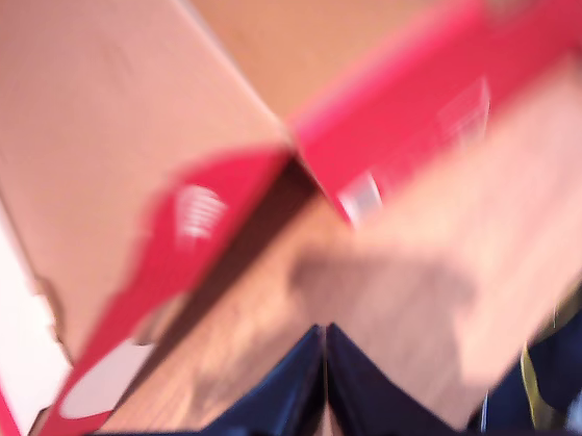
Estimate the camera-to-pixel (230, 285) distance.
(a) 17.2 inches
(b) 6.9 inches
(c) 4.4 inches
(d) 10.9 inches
(d) 10.9 inches
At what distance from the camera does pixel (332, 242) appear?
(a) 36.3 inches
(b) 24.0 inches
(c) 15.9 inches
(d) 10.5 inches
(d) 10.5 inches
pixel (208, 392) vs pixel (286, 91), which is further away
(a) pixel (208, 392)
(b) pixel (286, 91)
(b) pixel (286, 91)
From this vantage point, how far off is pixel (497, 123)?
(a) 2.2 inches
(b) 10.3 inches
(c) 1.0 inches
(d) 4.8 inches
(b) 10.3 inches
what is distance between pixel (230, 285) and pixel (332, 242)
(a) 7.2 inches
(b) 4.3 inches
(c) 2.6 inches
(c) 2.6 inches
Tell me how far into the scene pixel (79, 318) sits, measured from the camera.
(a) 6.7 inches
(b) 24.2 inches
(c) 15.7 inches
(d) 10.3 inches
(d) 10.3 inches
